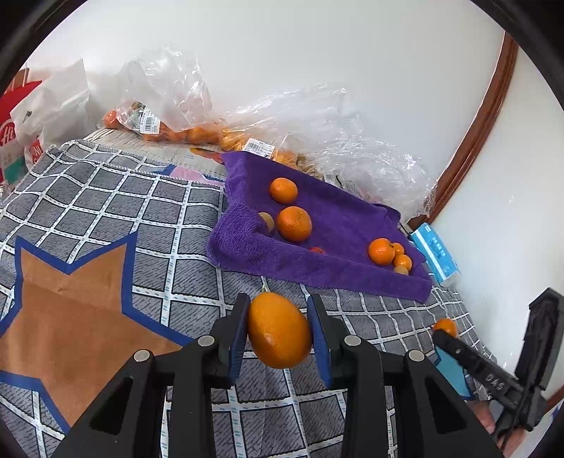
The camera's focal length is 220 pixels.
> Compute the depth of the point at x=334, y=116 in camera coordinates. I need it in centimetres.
about 39.3 centimetres
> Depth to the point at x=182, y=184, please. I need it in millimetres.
about 242 millimetres
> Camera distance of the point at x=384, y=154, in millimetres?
about 376 millimetres
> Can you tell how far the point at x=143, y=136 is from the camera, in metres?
about 0.283 metres
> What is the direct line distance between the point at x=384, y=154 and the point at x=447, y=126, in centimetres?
about 41.2 centimetres
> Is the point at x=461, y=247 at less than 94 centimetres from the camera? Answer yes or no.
yes
